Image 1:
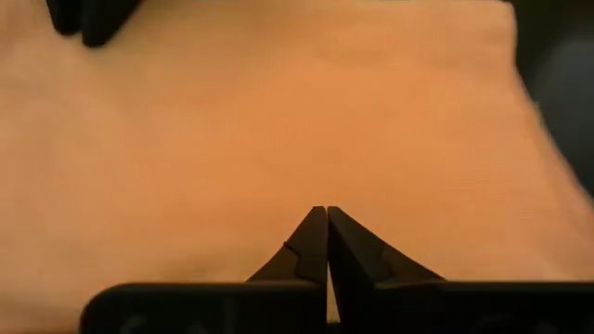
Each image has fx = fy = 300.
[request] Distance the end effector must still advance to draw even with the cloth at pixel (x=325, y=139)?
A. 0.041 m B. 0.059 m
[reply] B
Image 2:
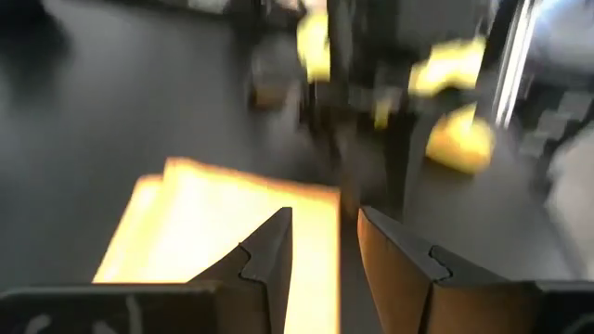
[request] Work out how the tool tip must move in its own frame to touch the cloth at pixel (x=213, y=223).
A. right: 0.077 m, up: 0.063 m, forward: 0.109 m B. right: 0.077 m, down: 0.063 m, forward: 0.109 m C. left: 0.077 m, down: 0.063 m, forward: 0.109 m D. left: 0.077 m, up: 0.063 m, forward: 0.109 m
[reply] C
